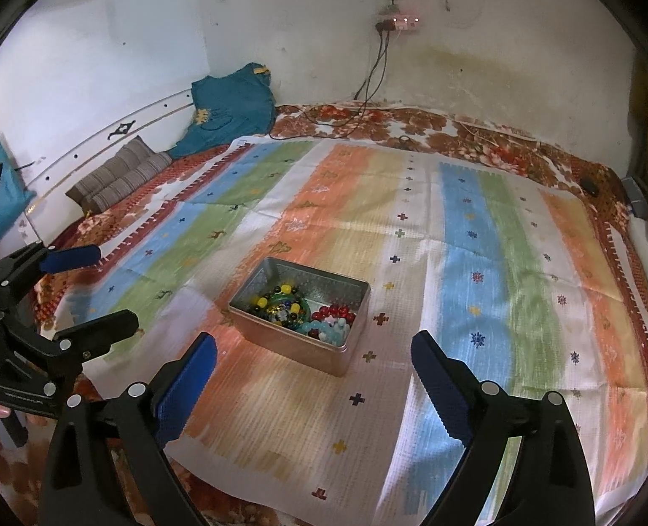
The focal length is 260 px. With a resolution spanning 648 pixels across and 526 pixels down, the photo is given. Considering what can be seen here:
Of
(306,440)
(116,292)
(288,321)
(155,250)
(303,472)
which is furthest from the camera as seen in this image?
(155,250)

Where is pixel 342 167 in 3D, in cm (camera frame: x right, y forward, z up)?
(4.7, 63.1, 24.3)

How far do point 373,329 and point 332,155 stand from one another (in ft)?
1.77

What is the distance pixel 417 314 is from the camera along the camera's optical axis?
31.6 centimetres

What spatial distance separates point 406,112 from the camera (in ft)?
2.80

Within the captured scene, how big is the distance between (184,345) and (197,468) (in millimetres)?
166

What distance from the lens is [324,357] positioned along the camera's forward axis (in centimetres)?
25.1

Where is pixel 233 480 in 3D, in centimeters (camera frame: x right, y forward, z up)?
(-8.5, 17.1, -20.7)

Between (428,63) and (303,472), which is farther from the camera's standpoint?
(428,63)

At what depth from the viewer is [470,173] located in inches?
24.33

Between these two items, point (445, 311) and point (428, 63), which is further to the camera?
point (428, 63)

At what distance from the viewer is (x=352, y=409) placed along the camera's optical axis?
0.778ft

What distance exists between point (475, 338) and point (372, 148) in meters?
0.62

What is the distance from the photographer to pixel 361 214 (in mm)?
483

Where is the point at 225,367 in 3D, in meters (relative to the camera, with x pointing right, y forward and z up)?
(-0.118, 0.280, -0.127)

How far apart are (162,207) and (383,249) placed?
0.56 meters

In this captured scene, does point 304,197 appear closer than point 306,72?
Yes

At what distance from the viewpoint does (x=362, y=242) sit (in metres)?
0.43

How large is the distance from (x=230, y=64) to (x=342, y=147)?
898 millimetres

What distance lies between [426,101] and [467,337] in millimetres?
941

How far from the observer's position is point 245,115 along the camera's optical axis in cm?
88.0

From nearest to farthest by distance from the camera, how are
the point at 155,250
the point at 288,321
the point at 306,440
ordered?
the point at 306,440
the point at 288,321
the point at 155,250

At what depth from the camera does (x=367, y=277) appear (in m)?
0.38
